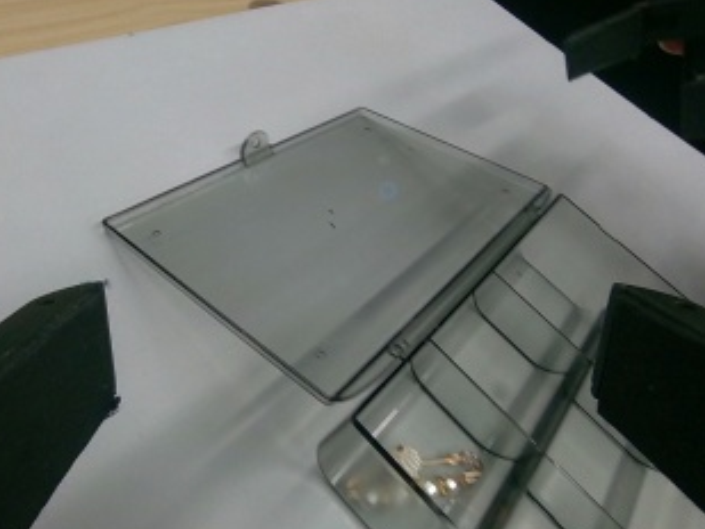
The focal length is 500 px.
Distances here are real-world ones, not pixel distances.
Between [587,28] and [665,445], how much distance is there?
0.272m

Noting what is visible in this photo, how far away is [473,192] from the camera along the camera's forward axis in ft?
1.038

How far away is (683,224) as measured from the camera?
0.393 metres

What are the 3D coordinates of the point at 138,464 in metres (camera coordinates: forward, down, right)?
(0.156, 0.065, -0.070)

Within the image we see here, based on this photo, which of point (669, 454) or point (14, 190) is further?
point (14, 190)

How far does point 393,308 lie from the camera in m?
0.235

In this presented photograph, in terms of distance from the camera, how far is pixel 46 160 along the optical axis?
20.7 cm

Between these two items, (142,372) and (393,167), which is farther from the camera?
(393,167)

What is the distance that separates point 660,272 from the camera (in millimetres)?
343

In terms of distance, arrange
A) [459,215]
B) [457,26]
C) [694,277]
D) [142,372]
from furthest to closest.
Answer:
[457,26], [694,277], [459,215], [142,372]

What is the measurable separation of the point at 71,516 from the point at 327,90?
27.0 centimetres

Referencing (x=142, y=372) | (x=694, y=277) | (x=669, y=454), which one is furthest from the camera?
(x=694, y=277)

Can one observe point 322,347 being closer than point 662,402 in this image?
No

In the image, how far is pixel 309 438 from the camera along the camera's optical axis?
0.183 m

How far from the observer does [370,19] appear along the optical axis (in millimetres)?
399

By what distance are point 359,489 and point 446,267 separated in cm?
12.7

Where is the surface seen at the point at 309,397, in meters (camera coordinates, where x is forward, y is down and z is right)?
(0.193, 0.052, -0.017)

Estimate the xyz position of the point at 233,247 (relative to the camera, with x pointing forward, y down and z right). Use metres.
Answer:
(0.220, -0.008, -0.054)

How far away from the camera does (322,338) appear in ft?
0.691

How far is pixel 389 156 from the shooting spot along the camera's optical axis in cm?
30.3

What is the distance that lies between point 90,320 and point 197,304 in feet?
0.399

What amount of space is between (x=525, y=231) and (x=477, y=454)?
101 mm

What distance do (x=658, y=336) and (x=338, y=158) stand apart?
0.747ft
